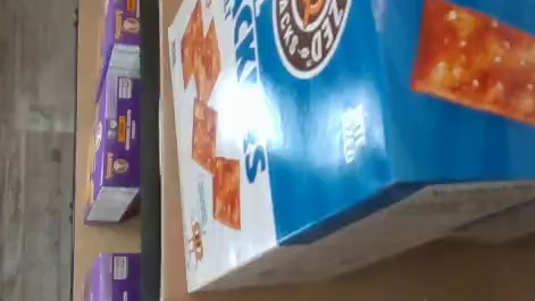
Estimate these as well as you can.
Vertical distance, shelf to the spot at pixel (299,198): 155 millimetres
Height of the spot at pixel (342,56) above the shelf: 191 millimetres
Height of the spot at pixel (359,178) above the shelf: 194 millimetres
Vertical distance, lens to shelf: 338 millimetres
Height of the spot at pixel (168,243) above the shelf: 0 millimetres
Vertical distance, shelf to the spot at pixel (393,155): 210 millimetres
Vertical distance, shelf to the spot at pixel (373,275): 0 millimetres
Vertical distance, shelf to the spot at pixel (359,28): 201 millimetres
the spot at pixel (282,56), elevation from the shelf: 152 millimetres
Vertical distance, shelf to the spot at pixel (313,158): 168 millimetres
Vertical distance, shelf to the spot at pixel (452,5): 216 millimetres
